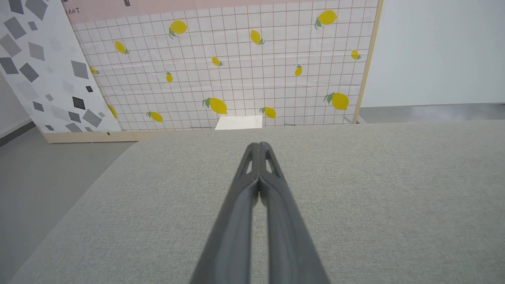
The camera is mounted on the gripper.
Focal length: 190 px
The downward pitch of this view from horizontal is 35 degrees.
